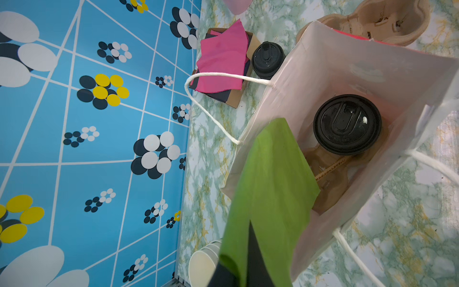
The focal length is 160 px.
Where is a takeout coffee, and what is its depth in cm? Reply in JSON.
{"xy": [347, 124], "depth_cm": 23.7}
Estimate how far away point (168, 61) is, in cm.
61.7
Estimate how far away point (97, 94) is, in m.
0.447
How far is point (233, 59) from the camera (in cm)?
49.1
